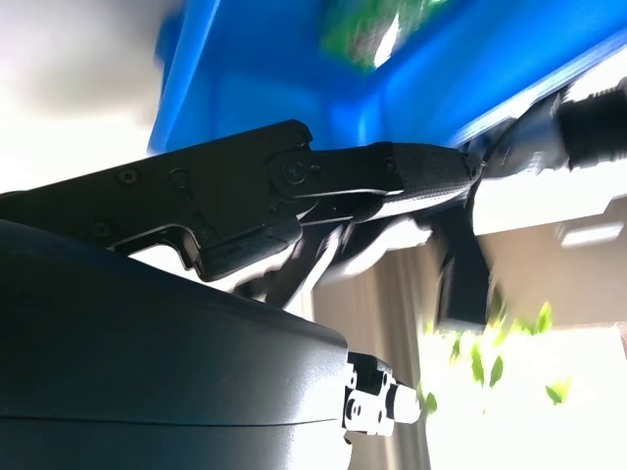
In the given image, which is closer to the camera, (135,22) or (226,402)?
(226,402)

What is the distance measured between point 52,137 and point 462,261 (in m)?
0.336

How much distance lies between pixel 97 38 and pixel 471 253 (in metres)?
0.289

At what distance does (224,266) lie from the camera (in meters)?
0.081

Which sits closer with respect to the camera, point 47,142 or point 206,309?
point 206,309

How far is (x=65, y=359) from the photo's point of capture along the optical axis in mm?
49

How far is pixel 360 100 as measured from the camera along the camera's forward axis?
335 millimetres

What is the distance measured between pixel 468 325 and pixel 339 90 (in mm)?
214

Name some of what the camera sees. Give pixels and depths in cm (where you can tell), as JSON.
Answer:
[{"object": "tray", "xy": [245, 59], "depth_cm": 27.1}, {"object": "box", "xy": [373, 24]}]

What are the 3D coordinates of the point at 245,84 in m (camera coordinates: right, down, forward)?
(-0.057, -0.113, 0.286)

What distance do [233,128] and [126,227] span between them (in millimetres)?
212

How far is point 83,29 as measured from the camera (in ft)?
0.714

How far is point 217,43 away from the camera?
25.2cm

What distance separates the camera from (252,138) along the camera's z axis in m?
0.087

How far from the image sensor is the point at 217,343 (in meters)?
0.064

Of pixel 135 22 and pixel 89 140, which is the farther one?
pixel 89 140

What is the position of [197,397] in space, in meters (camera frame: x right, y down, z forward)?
(-0.020, 0.026, 0.061)

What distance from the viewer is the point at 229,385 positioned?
0.065 meters
